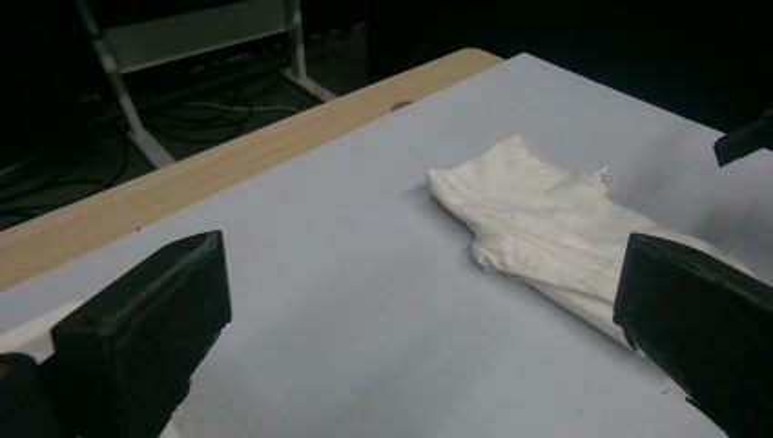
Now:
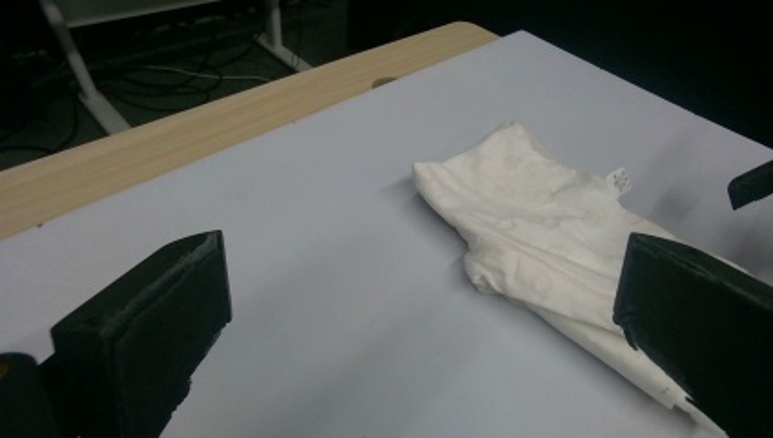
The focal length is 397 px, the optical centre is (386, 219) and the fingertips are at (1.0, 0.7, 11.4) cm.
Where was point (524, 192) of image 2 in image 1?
[522, 191]
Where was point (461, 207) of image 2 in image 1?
[468, 204]
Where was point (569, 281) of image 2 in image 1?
[558, 259]
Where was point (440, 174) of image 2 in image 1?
[450, 178]
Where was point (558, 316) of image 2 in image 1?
[549, 286]
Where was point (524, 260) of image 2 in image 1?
[520, 242]
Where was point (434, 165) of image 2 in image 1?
[445, 171]
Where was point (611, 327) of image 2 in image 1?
[594, 294]
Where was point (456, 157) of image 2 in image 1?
[464, 165]
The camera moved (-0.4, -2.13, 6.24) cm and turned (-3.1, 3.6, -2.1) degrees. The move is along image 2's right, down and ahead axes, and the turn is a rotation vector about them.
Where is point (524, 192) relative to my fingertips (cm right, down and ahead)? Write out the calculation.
In image 1: (522, 191)
Lens distortion: small
With the camera's turn undone = (522, 191) rotated by (3.1, -3.6, 2.1) degrees = (497, 175)
Parallax in x = 497 − 524 = -27 px
Pixels from centre = 497 − 386 = 111 px
Depth = (focal length × move right − pixels from centre × move ahead) ÷ parallax = (397 × (-0.4) − 111 × 6.24) ÷ (-27) = (-158.8 − 692.64) ÷ (-27) = -851.44 ÷ (-27) = 31.5 cm
Right of the camera = (x − centre x) × depth ÷ focal length = (524 − 386) × 31.5 ÷ 397 = 10.9 cm
Down from the camera = (y − centre y) × depth ÷ focal length = (192 − 219) × 31.5 ÷ 397 = -2.1 cm
Offset = (right, down, depth) − fingertips = (10.9, -2.1, 31.5) − (1.0, 0.7, 11.4) = (9.9, -2.8, 20.1) cm
Between the fingers? no
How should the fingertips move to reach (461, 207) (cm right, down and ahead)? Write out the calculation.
In image 1: (468, 204)
Lens distortion: small
With the camera's turn undone = (468, 204) rotated by (3.1, -3.6, 2.1) degrees = (443, 185)
Parallax in y = 185 − 207 = -22 px
Pixels from centre = 185 − 219 = -34 px
Depth = (focal length × move down − pixels from centre × move ahead) ÷ parallax = (397 × (-2.13) − (-34) × 6.24) ÷ (-22) = (-845.61 − (-212.16)) ÷ (-22) = -633.45 ÷ (-22) = 28.8 cm
Right of the camera = (x − centre x) × depth ÷ focal length = (461 − 386) × 28.8 ÷ 397 = 5.4 cm
Down from the camera = (y − centre y) × depth ÷ focal length = (207 − 219) × 28.8 ÷ 397 = -0.9 cm
Offset = (right, down, depth) − fingertips = (5.4, -0.9, 28.8) − (1.0, 0.7, 11.4) = (4.4, -1.6, 17.4) cm
Between the fingers? no
